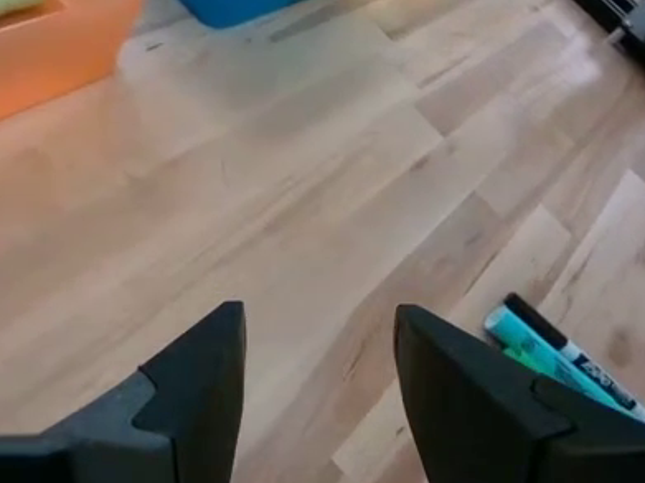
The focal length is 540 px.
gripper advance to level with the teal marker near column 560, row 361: 19 cm
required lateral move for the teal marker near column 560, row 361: right
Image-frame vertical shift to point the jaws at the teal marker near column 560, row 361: down
